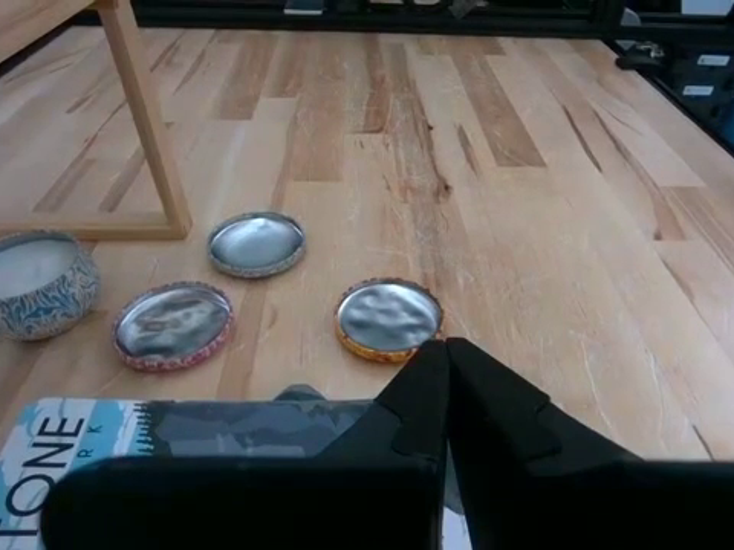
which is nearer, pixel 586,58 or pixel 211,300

pixel 211,300

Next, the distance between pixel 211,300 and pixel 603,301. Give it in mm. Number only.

236

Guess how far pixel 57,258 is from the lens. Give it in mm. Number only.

280

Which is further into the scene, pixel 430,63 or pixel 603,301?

pixel 430,63

